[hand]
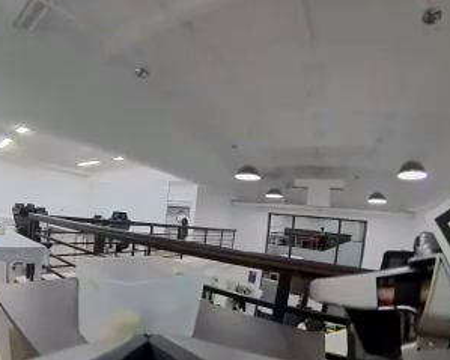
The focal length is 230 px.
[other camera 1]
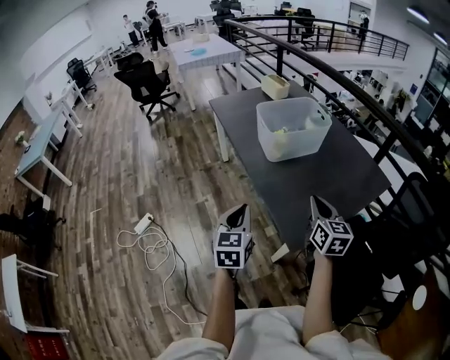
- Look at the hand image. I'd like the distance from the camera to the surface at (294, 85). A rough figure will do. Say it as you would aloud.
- thirteen feet
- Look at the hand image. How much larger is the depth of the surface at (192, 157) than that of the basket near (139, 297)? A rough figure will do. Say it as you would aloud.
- fifteen feet
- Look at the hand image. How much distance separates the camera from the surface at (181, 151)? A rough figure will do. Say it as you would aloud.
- fifteen feet
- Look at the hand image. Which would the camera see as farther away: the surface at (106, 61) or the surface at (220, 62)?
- the surface at (220, 62)
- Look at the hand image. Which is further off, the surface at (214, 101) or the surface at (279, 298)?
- the surface at (214, 101)
